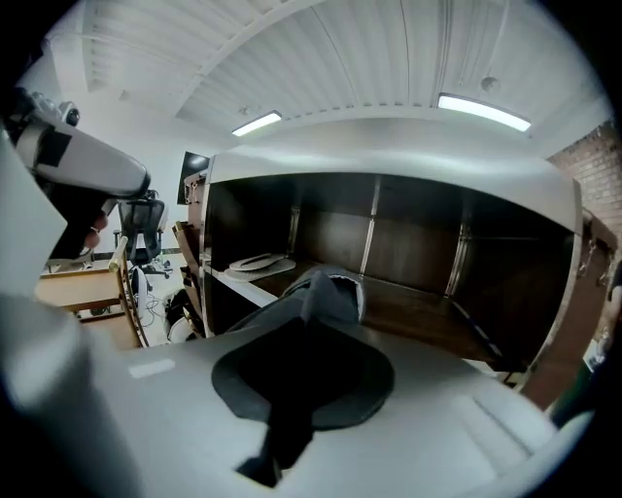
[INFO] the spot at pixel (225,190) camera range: 37.0 cm.
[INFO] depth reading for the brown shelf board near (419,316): 27.5 cm.
